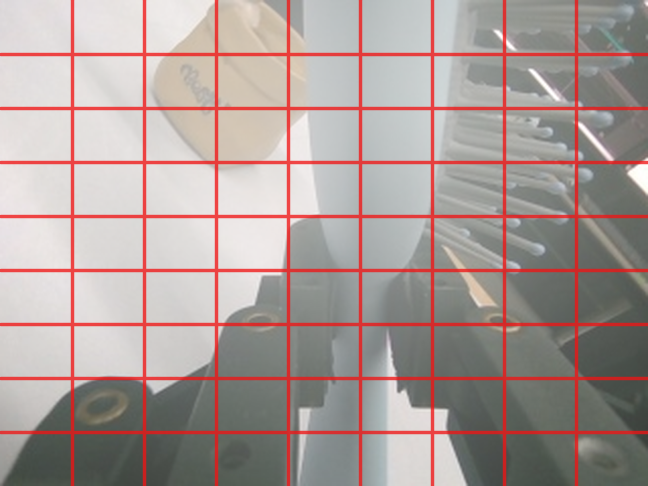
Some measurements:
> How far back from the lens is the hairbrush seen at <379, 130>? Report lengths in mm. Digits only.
66
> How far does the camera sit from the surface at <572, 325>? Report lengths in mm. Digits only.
1599
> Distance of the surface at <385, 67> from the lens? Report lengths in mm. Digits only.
61
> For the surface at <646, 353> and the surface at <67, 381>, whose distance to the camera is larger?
surface at <646, 353>
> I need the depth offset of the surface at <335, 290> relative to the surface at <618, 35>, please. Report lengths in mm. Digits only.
-1323
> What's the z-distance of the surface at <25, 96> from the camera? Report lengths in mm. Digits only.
199
